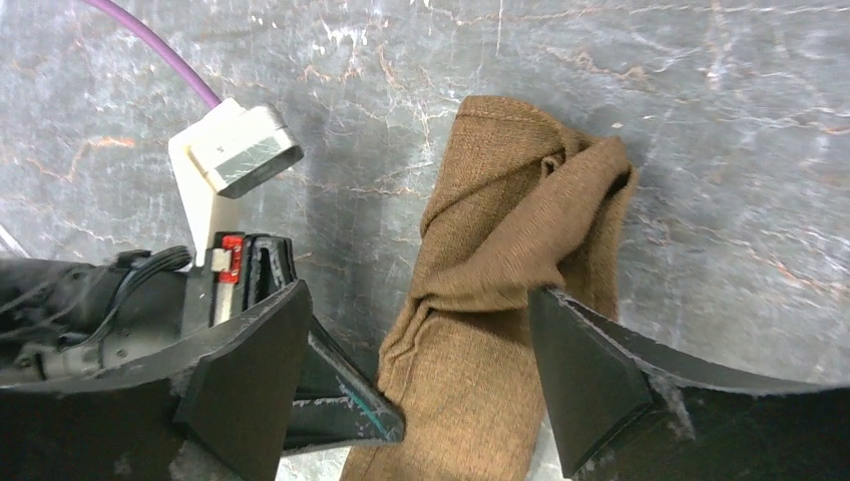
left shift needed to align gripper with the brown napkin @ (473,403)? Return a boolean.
False
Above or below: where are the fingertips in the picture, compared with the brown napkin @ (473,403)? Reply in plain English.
In the picture, the fingertips are above the brown napkin @ (473,403).
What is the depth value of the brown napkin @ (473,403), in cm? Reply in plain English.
The brown napkin @ (473,403) is at a depth of 20.3 centimeters.
